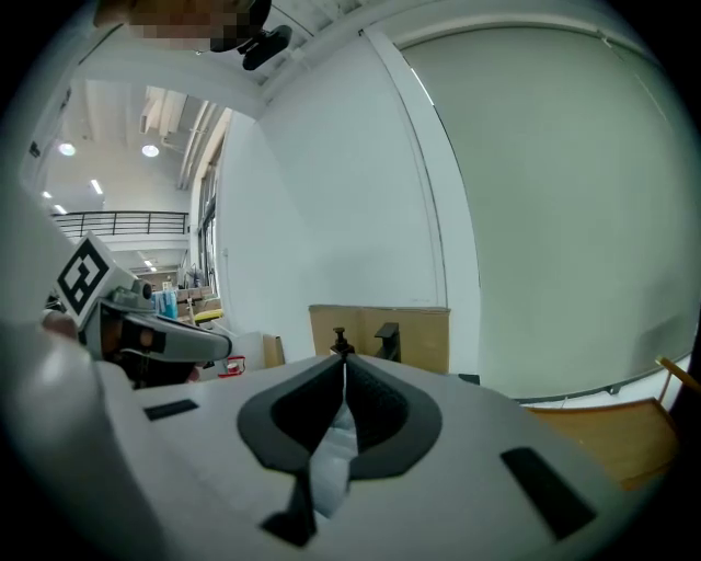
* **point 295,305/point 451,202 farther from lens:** Point 295,305
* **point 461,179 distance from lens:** 395 mm
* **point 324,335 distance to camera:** 732 mm
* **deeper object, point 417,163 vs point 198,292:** Point 198,292
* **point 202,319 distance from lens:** 1500 mm
